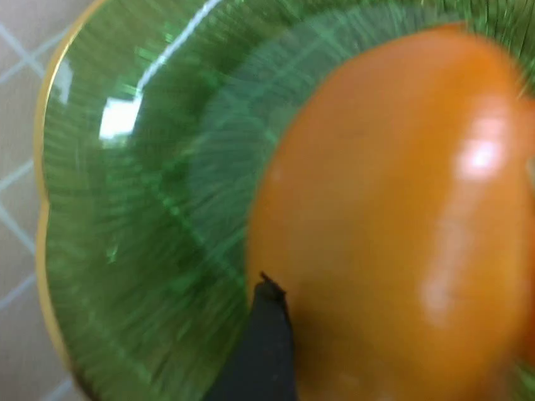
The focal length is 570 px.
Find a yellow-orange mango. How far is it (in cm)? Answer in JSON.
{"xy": [396, 224], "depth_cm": 10.1}
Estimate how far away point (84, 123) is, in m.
0.218
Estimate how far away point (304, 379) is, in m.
0.105
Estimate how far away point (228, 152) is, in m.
0.235
